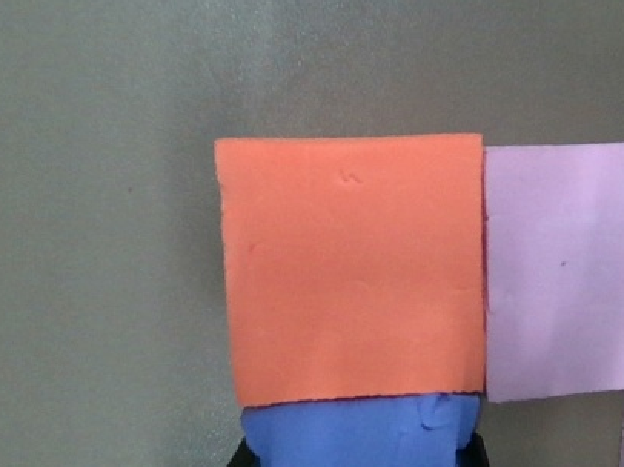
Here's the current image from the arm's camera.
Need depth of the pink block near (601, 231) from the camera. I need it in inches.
5.5 in
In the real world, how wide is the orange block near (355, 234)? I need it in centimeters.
5.8 cm
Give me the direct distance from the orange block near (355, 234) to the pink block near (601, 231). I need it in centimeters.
5.8 cm
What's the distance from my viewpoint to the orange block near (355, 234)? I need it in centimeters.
13.3 cm
